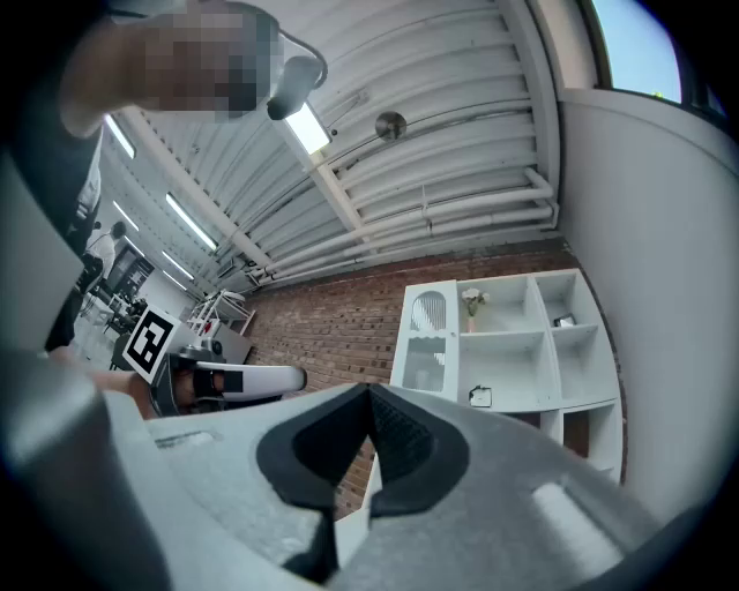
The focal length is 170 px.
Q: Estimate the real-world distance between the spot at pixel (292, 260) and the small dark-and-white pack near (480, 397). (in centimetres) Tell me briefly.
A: I'd say 247 cm.
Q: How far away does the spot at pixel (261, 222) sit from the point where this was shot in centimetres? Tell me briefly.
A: 247 cm from the camera.
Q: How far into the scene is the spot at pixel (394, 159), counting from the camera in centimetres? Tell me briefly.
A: About 144 cm from the camera.
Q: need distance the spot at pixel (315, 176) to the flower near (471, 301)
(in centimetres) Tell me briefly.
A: roughly 174 cm
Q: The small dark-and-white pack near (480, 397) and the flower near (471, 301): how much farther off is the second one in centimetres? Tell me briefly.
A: 33 cm farther.
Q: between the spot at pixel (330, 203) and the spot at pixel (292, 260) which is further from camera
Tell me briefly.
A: The spot at pixel (292, 260) lies farther out.
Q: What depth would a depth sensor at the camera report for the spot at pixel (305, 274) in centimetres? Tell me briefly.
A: Looks like 246 cm.
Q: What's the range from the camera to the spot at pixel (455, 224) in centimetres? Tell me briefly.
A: Approximately 138 cm.
